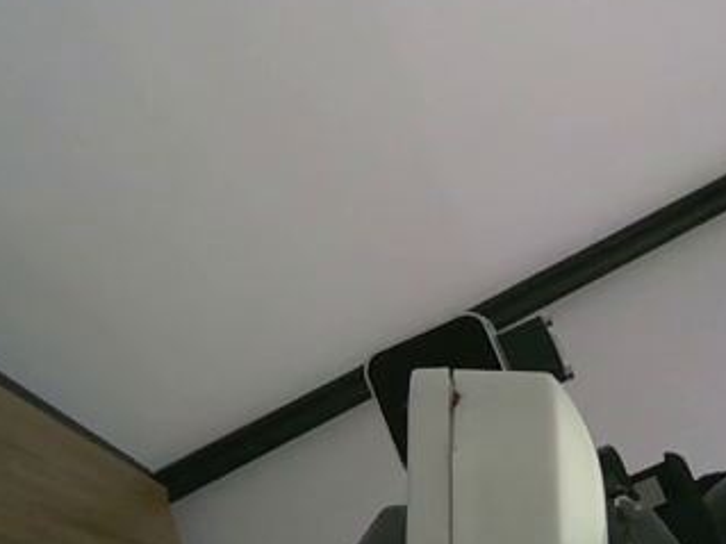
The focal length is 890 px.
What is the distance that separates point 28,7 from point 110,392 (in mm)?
419

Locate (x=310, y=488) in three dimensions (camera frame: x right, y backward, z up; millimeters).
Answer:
(-53, -983, -230)

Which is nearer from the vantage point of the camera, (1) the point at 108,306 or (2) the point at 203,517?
(1) the point at 108,306

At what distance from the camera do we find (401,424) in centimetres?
27.8

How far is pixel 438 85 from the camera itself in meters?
0.74

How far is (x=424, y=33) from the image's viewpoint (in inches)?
27.26

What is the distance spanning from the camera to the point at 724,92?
88.5 centimetres

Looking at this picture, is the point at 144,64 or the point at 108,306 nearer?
the point at 144,64

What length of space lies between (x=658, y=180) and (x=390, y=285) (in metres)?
0.32

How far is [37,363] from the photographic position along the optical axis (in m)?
0.82

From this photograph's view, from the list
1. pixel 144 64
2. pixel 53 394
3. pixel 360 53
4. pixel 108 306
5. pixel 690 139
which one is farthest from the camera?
pixel 690 139

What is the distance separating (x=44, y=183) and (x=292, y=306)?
0.28 meters

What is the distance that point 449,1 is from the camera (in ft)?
2.22

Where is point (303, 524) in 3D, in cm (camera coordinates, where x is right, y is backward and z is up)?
(-5.9, -96.2, -26.3)

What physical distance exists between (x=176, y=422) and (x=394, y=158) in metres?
0.38

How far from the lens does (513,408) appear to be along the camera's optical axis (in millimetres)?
74

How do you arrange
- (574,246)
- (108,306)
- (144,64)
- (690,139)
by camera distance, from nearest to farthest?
(144,64), (108,306), (690,139), (574,246)

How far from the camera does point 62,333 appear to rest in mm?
805

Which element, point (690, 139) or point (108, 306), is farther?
point (690, 139)

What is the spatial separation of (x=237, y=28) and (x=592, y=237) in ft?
1.70

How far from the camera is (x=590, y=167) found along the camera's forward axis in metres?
0.90

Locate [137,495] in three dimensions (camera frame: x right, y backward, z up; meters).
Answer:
(-0.211, -0.905, -0.212)

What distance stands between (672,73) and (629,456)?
1.269ft
